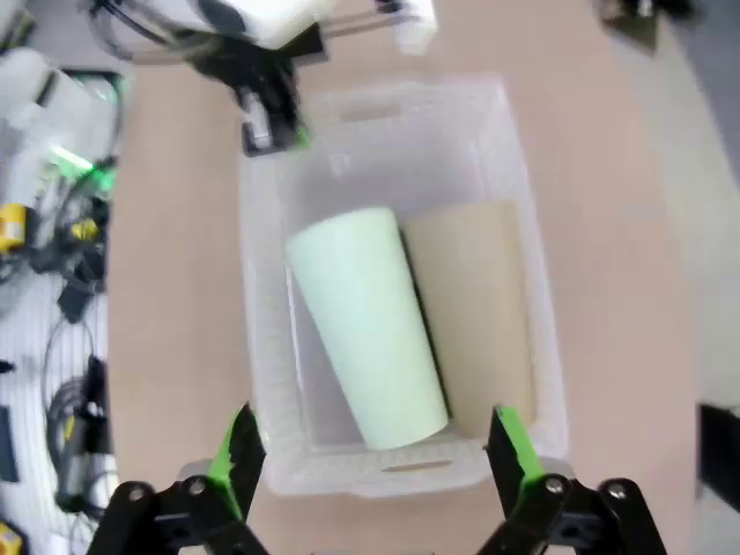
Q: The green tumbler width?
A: Approximately 6.7 centimeters
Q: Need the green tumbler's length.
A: Approximately 15.4 centimeters
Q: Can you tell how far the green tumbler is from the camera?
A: Approximately 26.1 centimeters
